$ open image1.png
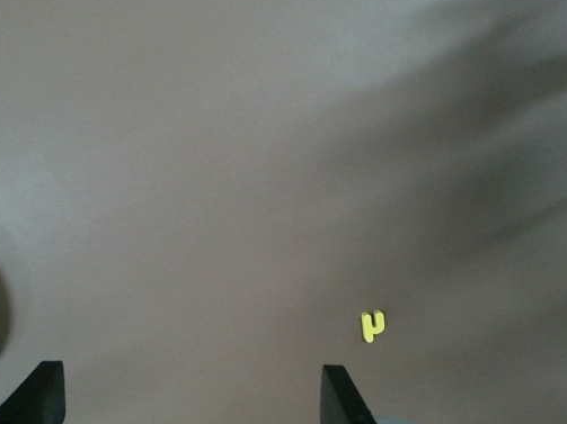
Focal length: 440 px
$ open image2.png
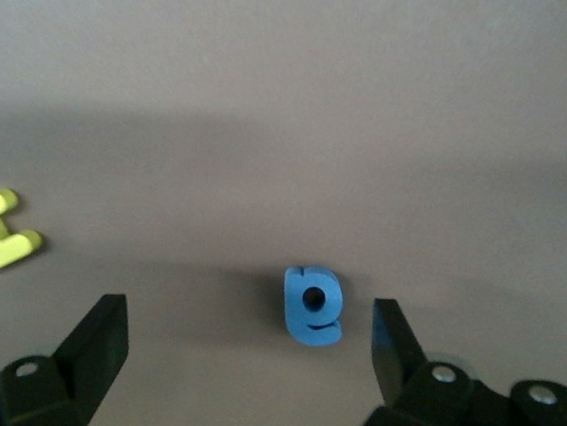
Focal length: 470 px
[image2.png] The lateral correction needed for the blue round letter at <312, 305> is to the right.
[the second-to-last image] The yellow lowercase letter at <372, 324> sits 500 mm from the camera.
